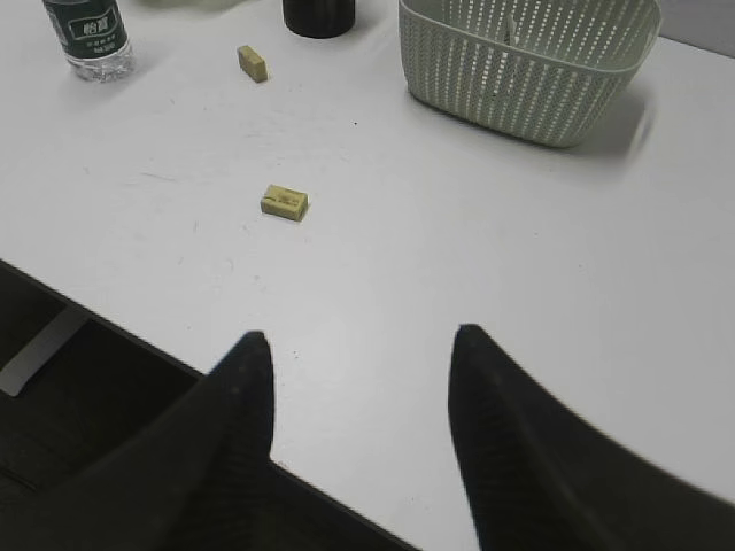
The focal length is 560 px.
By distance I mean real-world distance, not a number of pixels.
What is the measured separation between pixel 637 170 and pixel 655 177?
0.048 feet

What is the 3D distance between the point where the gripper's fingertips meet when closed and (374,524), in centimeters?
22.4

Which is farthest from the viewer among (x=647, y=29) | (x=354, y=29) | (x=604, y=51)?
(x=354, y=29)

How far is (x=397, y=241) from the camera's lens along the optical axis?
429 mm

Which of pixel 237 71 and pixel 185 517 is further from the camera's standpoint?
pixel 237 71

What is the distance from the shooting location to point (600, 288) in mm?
407

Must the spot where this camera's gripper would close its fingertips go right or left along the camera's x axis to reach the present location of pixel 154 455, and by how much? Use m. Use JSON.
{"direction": "left", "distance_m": 0.027}

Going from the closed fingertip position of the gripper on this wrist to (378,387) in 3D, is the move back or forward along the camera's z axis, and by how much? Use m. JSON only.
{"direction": "forward", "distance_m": 0.236}

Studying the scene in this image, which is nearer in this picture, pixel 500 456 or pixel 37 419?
pixel 500 456

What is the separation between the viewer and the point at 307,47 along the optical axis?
58.2 cm

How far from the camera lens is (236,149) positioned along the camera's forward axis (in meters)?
0.486

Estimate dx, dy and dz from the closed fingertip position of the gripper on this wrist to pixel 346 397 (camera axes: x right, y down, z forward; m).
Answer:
(-0.013, 0.064, 0.231)

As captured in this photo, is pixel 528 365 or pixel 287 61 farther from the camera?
pixel 287 61

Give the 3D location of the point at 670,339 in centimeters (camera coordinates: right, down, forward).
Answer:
(20.2, 5.7, 38.3)

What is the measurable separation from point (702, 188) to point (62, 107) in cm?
56.0

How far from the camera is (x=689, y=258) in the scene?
42.6cm

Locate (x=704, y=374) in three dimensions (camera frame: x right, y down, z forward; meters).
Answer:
(0.216, 0.078, 0.367)

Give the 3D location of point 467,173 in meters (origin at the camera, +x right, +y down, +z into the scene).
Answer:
(0.083, -0.068, 0.477)

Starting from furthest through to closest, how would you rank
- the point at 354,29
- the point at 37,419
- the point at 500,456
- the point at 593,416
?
1. the point at 37,419
2. the point at 354,29
3. the point at 593,416
4. the point at 500,456

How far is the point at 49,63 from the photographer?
551mm

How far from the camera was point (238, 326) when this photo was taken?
381 millimetres

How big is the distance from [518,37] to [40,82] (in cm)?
46.3

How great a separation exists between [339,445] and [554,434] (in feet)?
0.898

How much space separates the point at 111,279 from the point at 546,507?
0.392 meters

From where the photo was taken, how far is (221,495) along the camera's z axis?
3.18 inches

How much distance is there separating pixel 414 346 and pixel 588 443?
0.985ft

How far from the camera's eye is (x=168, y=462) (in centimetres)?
7.3
